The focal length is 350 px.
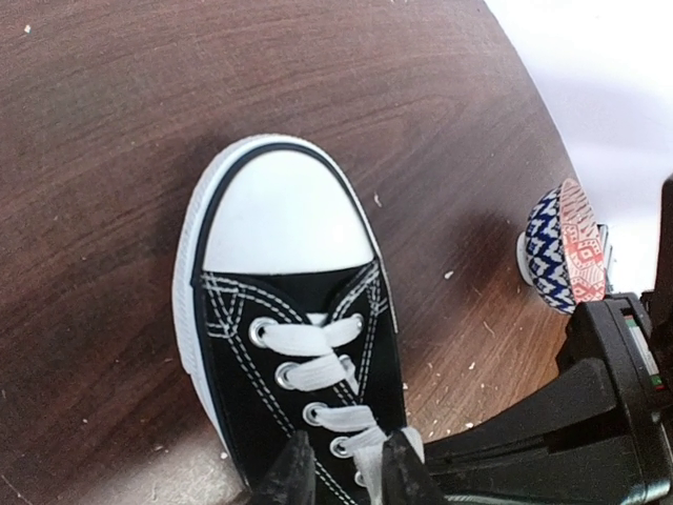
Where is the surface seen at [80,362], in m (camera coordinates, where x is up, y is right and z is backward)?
(-0.036, -0.097, -0.101)

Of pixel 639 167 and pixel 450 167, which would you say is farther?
pixel 639 167

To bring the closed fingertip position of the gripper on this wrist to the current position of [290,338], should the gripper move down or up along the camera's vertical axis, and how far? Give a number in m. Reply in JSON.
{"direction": "up", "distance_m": 0.030}

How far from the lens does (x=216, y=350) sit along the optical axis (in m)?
0.10

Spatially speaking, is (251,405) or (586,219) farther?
(586,219)

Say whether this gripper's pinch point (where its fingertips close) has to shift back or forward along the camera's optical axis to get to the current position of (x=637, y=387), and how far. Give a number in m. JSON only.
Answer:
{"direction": "back", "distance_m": 0.019}

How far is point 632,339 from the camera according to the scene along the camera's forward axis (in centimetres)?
8.7

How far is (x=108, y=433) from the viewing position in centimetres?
10.1

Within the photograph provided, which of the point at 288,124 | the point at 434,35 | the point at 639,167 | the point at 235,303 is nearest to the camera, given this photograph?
the point at 235,303

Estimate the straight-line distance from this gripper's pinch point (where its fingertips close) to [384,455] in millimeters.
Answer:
11

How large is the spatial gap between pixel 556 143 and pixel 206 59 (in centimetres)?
44.2

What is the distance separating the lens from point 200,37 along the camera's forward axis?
0.473 feet

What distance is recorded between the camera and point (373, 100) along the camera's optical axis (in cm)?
20.6

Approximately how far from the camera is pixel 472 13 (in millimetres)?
339

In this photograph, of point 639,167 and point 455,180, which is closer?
point 455,180

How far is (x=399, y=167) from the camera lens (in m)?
0.21

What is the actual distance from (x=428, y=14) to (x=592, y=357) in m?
0.32

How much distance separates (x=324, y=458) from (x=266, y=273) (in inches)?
2.70

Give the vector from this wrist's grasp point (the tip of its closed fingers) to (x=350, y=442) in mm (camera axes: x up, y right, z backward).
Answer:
(-9, 1, -19)

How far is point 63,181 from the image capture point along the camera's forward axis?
0.343ft

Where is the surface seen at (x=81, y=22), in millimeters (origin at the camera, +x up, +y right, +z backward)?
(114, -125, -108)

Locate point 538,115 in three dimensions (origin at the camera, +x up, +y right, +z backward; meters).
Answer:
(0.189, 0.248, -0.382)

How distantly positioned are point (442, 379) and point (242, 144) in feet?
0.56

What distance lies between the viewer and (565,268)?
0.692 feet

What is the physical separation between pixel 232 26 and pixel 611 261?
0.63 meters

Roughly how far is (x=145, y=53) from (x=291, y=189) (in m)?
0.10

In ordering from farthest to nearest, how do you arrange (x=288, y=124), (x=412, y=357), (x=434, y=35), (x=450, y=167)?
1. (x=434, y=35)
2. (x=450, y=167)
3. (x=412, y=357)
4. (x=288, y=124)
